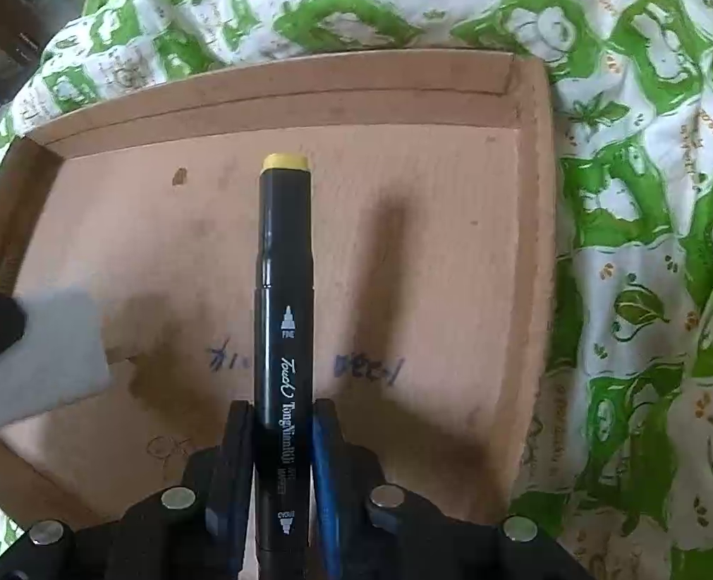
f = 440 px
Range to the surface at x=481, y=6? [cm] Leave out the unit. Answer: 10.5
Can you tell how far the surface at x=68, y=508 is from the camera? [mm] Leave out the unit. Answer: 149
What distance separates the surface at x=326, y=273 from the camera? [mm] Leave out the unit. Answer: 159
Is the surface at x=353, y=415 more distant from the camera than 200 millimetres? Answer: no
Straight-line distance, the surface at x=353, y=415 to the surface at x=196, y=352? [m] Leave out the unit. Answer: 0.069
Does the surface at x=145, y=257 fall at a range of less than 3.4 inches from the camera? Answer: no
